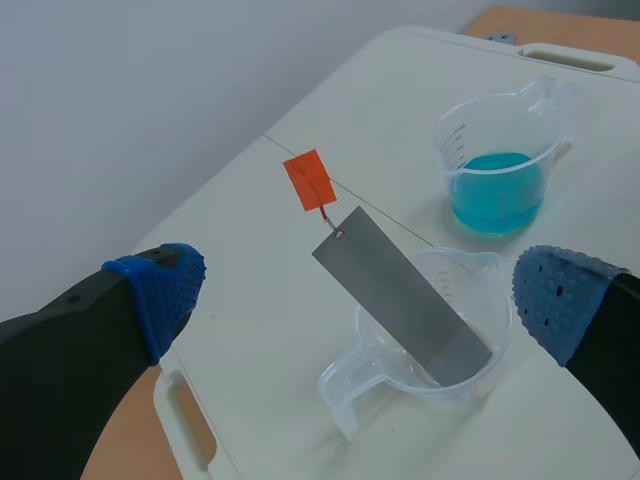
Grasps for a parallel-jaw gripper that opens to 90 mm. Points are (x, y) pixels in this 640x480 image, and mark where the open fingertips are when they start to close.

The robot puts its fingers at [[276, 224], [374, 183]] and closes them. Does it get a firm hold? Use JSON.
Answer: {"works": true}

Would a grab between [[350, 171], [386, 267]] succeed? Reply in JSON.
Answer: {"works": false, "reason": "slips"}

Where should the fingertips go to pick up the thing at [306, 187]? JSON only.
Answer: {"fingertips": [[291, 220], [358, 190]]}

